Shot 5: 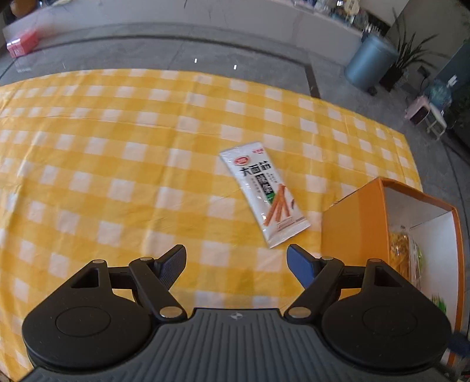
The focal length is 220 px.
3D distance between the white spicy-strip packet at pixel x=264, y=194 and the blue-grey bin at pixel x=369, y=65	137cm
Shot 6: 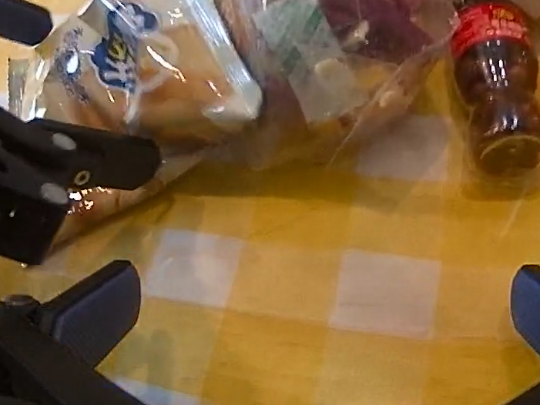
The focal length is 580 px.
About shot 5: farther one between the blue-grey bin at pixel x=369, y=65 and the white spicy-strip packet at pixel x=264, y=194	the blue-grey bin
